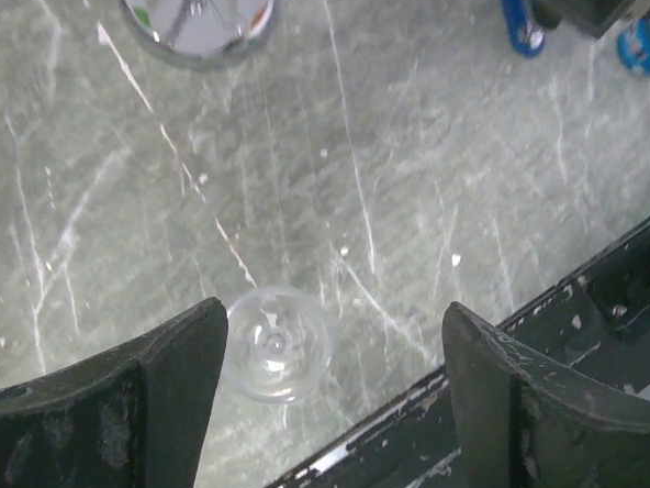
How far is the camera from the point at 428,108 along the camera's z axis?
47.0 centimetres

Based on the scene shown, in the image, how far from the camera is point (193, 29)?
1.434 ft

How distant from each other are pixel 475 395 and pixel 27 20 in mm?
508

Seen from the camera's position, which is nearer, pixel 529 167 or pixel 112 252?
pixel 112 252

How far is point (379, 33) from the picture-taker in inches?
18.91

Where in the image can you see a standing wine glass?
[276,343]

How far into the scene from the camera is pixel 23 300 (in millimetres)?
394

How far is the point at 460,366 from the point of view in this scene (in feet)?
0.394

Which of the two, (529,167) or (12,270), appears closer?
(12,270)

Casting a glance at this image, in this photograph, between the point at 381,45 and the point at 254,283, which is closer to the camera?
the point at 254,283

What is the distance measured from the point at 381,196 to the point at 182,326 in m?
0.349

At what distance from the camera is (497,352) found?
0.313 ft

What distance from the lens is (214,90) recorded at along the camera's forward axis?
0.448 m

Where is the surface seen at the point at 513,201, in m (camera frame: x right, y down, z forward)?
(0.188, -0.042, 0.461)

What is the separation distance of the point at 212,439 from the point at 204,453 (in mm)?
12

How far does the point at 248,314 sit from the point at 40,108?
25.6 centimetres

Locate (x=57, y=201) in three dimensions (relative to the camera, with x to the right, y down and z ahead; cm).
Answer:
(-22.5, -3.6, 41.3)

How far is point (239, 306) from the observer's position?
0.412 m
